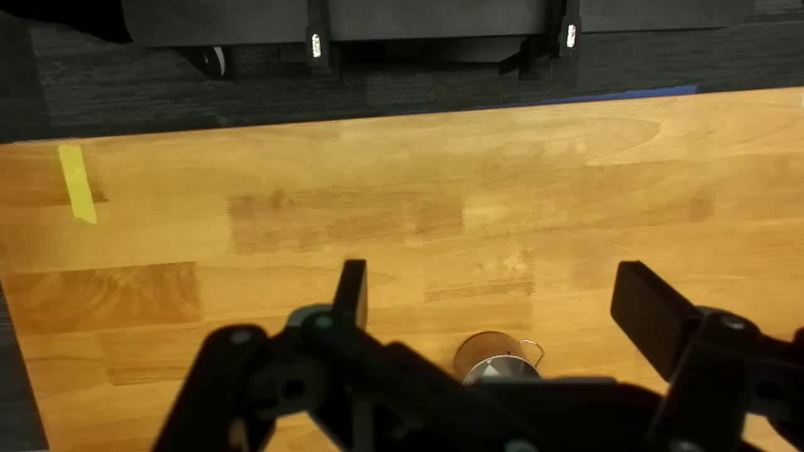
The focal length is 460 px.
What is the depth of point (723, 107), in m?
0.511
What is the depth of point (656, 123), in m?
0.514
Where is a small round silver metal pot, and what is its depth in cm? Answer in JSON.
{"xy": [490, 352], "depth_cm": 53.3}
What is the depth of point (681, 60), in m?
1.294
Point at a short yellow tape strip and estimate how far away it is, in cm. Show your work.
Location: (76, 183)
Edges: (68, 144), (86, 221)
Size in pixels = √((86 − 68)² + (221 − 144)²) = 79 px
Real size ≈ 8.8 cm
Distance from the camera = focal length × real size / size in pixels = 460 × 8.8 / 79 = 51.2 cm
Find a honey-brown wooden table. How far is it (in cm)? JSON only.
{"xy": [376, 169], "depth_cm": 52.2}
